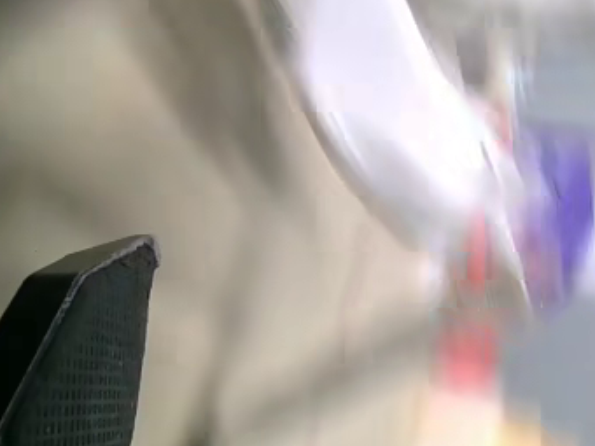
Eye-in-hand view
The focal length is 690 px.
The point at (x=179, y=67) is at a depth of 213 mm.
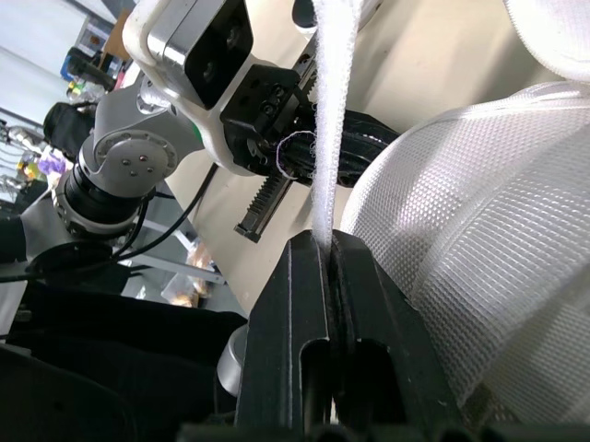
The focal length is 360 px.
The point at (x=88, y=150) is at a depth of 247 mm.
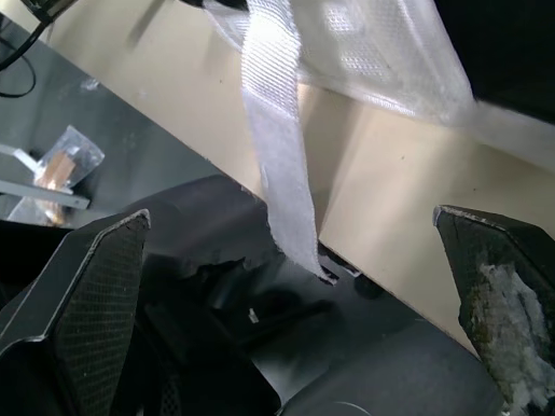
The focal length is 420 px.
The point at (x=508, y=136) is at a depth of 119 mm.
